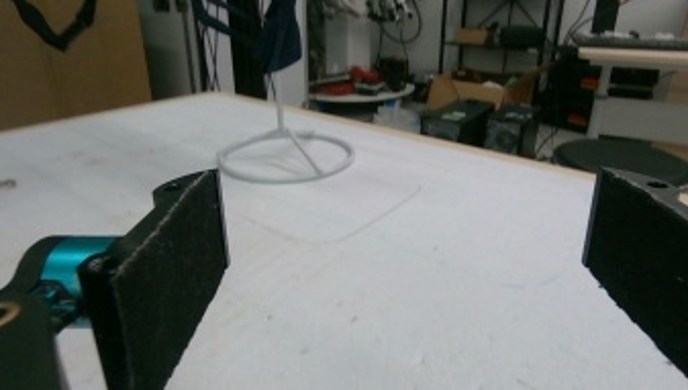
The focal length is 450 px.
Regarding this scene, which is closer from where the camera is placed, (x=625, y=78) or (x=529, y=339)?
(x=529, y=339)

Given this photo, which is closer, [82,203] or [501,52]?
[82,203]

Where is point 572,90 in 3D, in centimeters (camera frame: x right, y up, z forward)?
(136.2, 62.0, 255.6)

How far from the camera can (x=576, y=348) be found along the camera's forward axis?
216 mm

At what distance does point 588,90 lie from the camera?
250.2cm

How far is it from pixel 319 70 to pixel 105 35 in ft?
5.476

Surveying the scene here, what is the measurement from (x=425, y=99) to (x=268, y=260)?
3.120 meters

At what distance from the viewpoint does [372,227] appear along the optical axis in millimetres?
324

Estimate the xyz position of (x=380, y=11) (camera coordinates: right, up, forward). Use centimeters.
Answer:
(25.2, 124.6, 294.2)

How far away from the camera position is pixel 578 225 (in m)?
0.322

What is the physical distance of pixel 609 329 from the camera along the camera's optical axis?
8.92 inches

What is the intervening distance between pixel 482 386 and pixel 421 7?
11.612ft

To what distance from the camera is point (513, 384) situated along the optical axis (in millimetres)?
197

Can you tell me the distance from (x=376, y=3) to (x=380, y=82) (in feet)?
1.749

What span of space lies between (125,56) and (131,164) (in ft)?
5.798

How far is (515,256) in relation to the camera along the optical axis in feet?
0.947

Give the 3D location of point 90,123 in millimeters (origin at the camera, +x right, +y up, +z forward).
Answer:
(-324, 92, 575)

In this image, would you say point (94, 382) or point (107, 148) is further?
point (107, 148)

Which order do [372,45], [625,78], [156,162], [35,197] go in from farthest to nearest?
[372,45] → [625,78] → [156,162] → [35,197]

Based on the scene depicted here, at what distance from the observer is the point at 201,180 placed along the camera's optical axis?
0.090 meters

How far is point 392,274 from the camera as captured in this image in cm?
27.2

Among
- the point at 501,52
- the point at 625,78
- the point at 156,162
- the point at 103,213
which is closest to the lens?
the point at 103,213

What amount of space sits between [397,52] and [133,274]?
3.763m
